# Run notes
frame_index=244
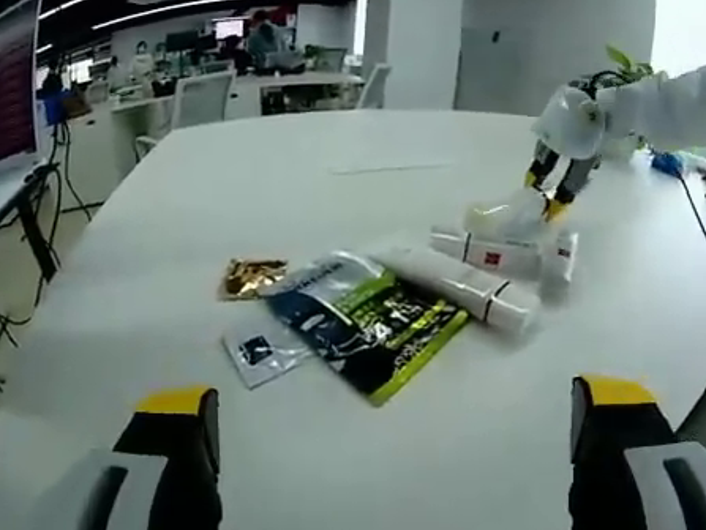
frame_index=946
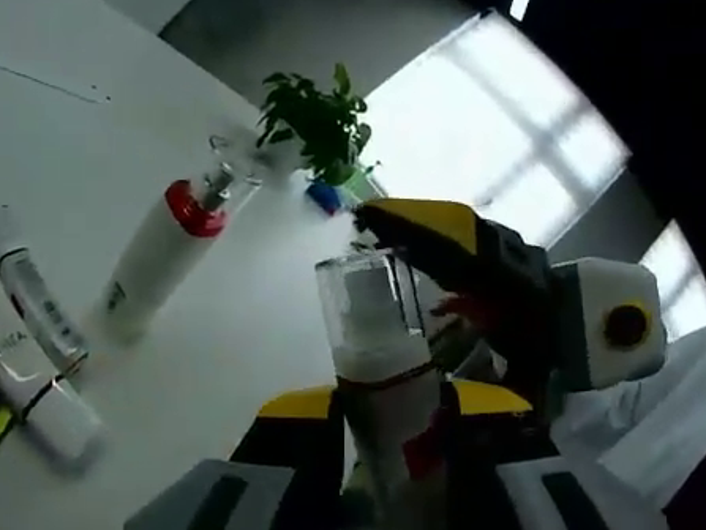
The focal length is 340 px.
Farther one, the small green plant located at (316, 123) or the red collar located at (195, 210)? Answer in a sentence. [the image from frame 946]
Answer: That's the small green plant.
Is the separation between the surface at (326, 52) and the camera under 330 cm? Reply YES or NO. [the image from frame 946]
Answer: YES.
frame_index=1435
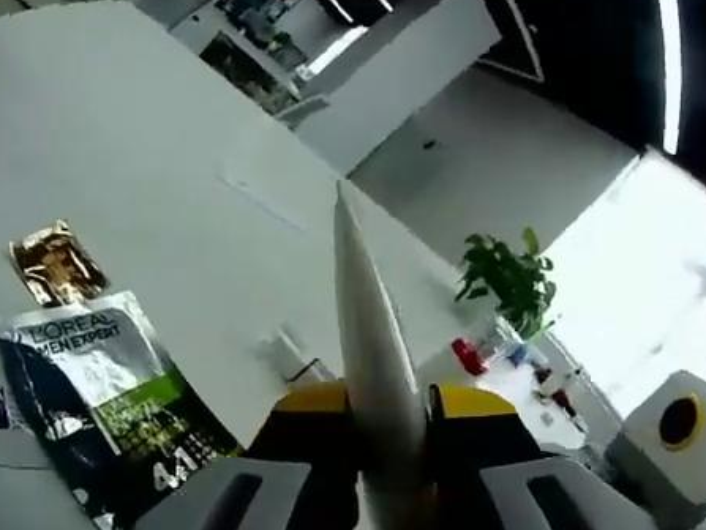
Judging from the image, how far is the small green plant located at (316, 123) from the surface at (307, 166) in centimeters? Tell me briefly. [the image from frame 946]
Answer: approx 15.8 cm
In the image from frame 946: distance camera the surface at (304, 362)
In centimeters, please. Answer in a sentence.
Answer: Its depth is about 40.9 cm.
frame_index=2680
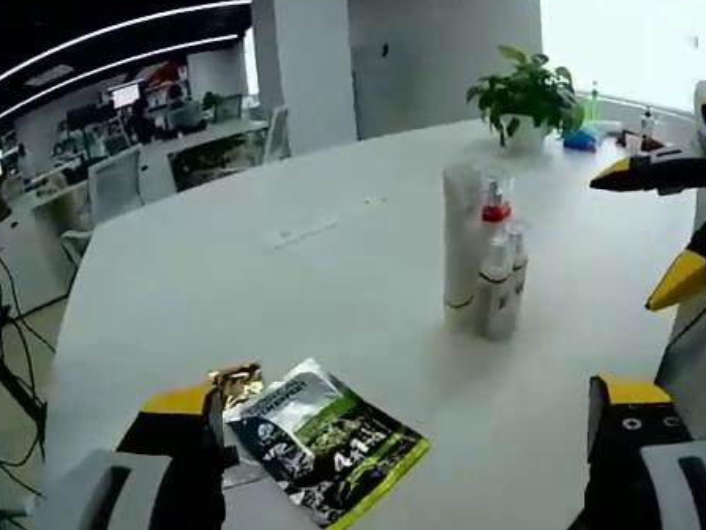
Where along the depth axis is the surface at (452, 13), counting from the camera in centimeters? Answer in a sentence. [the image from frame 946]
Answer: It's about 215.2 cm away.
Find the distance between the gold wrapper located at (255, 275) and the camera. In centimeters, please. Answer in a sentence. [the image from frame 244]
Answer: The depth is 33.6 cm.
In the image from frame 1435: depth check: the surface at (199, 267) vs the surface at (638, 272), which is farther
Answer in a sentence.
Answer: My answer is the surface at (638, 272).
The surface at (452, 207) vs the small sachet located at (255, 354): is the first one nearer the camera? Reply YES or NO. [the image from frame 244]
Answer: NO.
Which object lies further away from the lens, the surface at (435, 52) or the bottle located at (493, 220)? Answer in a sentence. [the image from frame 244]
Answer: The more distant is the surface at (435, 52).
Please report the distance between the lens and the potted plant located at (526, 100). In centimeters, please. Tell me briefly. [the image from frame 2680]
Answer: Approximately 81.7 cm.
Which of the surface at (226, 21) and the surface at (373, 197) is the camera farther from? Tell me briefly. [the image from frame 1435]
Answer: The surface at (373, 197), by depth.
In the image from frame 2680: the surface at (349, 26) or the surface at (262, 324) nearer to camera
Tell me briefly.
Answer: The surface at (262, 324), it seems.
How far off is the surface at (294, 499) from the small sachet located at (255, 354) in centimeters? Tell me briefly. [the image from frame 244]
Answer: Just about 12.3 cm.
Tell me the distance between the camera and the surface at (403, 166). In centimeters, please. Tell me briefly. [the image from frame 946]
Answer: Looks like 241.8 cm.
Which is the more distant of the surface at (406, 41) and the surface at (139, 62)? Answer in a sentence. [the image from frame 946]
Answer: The surface at (406, 41) is further away.
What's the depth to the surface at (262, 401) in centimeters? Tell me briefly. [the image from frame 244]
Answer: 22.3 cm.
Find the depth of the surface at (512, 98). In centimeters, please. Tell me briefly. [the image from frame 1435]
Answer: Close to 305.1 cm.
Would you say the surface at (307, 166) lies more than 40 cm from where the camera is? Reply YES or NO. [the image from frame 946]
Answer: YES.
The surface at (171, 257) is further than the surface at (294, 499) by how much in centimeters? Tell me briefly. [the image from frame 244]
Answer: Roughly 20.0 cm farther from the camera.
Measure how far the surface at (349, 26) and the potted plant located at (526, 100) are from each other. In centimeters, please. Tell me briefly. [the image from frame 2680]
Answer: About 354.2 cm apart.
